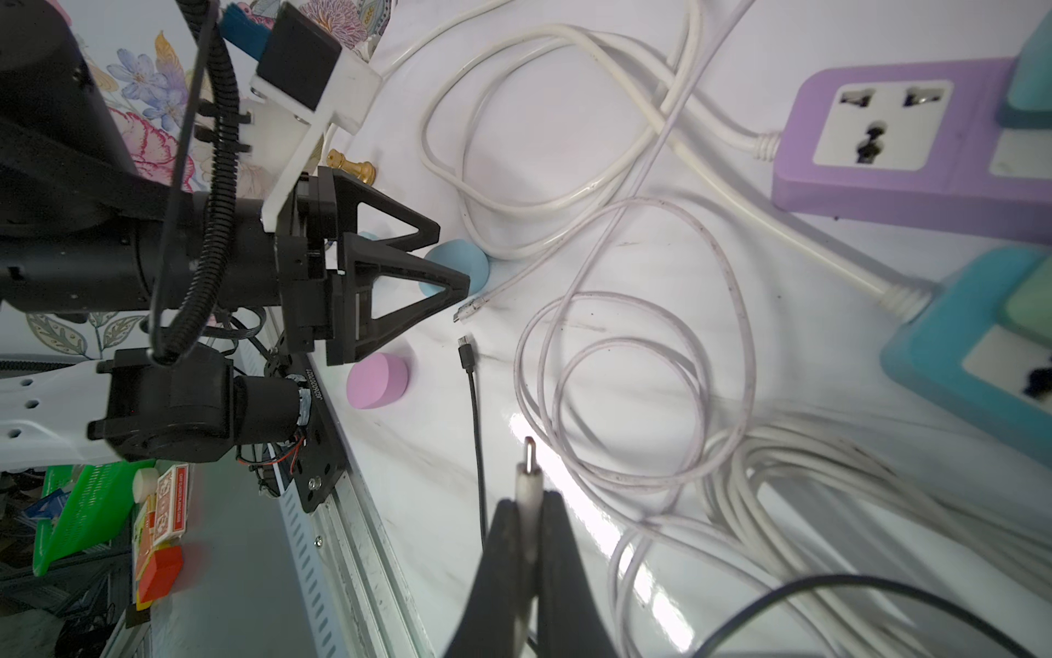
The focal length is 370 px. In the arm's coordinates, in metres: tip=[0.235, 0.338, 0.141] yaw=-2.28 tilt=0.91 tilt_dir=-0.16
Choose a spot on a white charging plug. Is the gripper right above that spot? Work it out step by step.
White charging plug: pixel (526, 476)
Where the gripper would land: (640, 479)
Offset right in the image ≈ 0.009 m, ignoring height (the point only appears left of the landing spot because of the viewpoint)
Offset up in the image ≈ 0.012 m
Image right, in the arm's axes = (cos(yaw), sin(yaw)) = (cos(-2.28), sin(-2.28)) = (-0.651, -0.759)
Image up, in the arm's axes = (-sin(yaw), cos(yaw)) = (0.759, -0.651)
Move = offset right · image right + offset up · image up = 0.009 · (-0.651, -0.759) + 0.012 · (0.759, -0.651) = (0.003, -0.015) m
Goal = tip + move = (0.235, 0.338) + (0.003, -0.015) = (0.238, 0.323) m
Distance to move = √(0.003² + (-0.015)²) = 0.015 m
Lined up (within 0.02 m)? 0.015 < 0.02, so yes
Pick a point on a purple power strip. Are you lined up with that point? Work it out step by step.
Purple power strip: pixel (911, 148)
Where the gripper would land: (640, 479)
Offset right in the image ≈ 0.115 m
Offset up in the image ≈ 0.117 m
Image right, in the arm's axes = (cos(yaw), sin(yaw)) = (cos(-2.28), sin(-2.28)) = (-0.651, -0.759)
Image up, in the arm's axes = (-sin(yaw), cos(yaw)) = (0.759, -0.651)
Move = offset right · image right + offset up · image up = 0.115 · (-0.651, -0.759) + 0.117 · (0.759, -0.651) = (0.014, -0.163) m
Goal = tip + move = (0.235, 0.338) + (0.014, -0.163) = (0.249, 0.175) m
Distance to move = √(0.014² + (-0.163)²) = 0.164 m
Lined up (within 0.02 m)? 0.164 ≥ 0.02, so no
